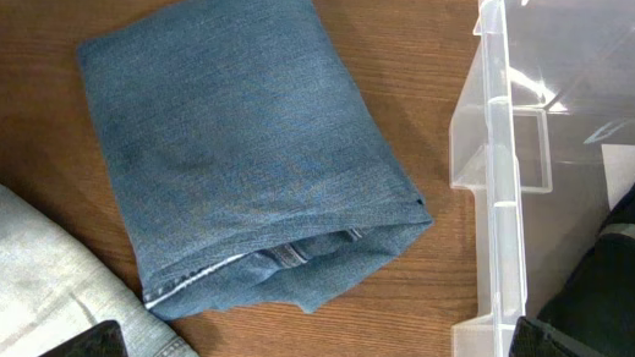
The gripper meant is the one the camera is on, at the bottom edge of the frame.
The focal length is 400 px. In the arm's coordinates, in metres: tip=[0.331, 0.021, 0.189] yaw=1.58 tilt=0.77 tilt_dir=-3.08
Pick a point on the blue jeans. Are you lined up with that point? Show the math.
Blue jeans: pixel (269, 201)
Where the gripper would land if it went straight down: (334, 332)
Gap right in the image: about -0.040 m
Gap up in the image: about 0.079 m
Image right, in the arm's axes = (cos(yaw), sin(yaw)) = (cos(1.58), sin(1.58)) = (-0.009, 1.000)
Image up, in the arm's axes = (-sin(yaw), cos(yaw)) = (-1.000, -0.009)
Move = gap right * image right + gap up * image up = -0.040 * (-0.009, 1.000) + 0.079 * (-1.000, -0.009) = (-0.079, -0.041) m
Goal = tip + move = (0.331, 0.021) + (-0.079, -0.041) = (0.252, -0.020) m
Length of the move = sqrt((-0.079)^2 + (-0.041)^2) = 0.089 m
Lined up (within 0.02 m)? 0.089 >= 0.02, so no
